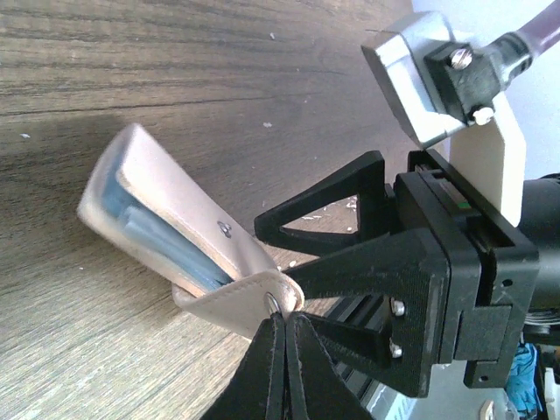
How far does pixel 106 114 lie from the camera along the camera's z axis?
0.164m

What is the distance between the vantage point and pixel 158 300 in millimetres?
172

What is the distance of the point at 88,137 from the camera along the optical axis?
6.15 inches

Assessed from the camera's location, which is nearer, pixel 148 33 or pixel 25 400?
pixel 25 400

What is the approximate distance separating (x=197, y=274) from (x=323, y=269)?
0.174 ft

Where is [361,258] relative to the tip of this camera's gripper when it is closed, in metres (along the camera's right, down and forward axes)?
(0.026, -0.019, 0.022)

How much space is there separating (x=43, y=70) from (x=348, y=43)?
1.039 feet

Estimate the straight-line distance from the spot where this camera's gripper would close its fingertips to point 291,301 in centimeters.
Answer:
1.3

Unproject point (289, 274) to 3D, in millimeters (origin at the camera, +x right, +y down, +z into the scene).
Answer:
(2, 23, 127)

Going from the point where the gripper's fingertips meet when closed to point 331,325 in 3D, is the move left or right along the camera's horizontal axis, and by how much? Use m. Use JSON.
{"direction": "right", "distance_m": 0.019}

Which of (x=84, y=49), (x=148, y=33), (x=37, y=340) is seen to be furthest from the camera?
(x=148, y=33)

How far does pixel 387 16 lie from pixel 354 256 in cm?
48.4

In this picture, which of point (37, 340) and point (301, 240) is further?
point (301, 240)

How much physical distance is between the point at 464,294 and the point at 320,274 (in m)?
0.046

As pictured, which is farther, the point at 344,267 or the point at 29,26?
the point at 29,26

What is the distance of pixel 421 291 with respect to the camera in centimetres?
10.5

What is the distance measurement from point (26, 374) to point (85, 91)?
0.121 m

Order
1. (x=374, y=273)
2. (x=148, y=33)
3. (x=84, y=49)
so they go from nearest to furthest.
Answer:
(x=374, y=273), (x=84, y=49), (x=148, y=33)

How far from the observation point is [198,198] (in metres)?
0.155

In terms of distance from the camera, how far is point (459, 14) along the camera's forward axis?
0.593 metres

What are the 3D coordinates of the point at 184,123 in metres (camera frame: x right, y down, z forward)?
(-0.057, -0.051, 0.197)

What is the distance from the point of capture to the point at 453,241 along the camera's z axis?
4.31 inches

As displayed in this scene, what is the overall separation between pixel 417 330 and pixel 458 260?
2.8 centimetres

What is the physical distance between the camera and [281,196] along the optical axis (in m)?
0.256

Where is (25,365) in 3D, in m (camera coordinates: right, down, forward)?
(-0.098, 0.058, 0.128)

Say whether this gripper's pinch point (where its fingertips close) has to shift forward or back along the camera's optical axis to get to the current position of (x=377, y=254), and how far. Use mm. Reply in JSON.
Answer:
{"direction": "forward", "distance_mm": 20}

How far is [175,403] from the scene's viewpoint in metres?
0.172
